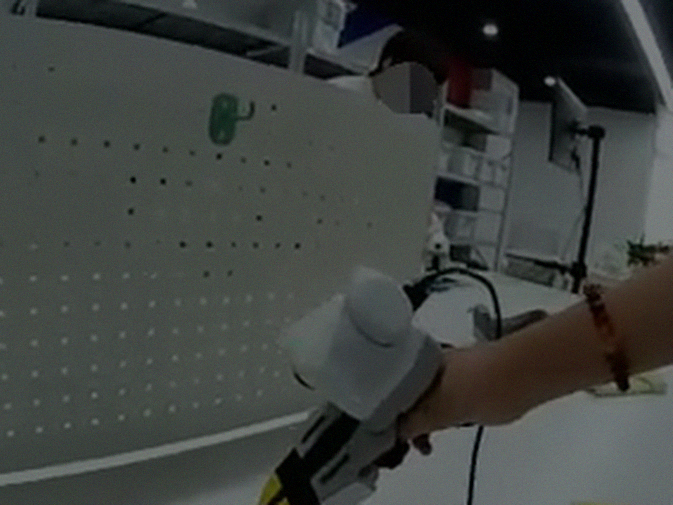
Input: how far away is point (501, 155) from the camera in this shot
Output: Approximately 4.82 meters.
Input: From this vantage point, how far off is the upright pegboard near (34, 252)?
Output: Its depth is about 0.32 meters.
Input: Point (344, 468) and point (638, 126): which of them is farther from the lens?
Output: Point (638, 126) is farther.
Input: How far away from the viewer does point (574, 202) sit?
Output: Depth: 4.91 meters.
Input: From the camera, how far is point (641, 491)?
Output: 0.45 meters from the camera.
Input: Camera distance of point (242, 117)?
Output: 0.43 meters.
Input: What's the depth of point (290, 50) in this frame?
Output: Estimated at 2.76 meters.
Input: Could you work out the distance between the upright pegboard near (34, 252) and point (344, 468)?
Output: Looks like 0.27 meters.
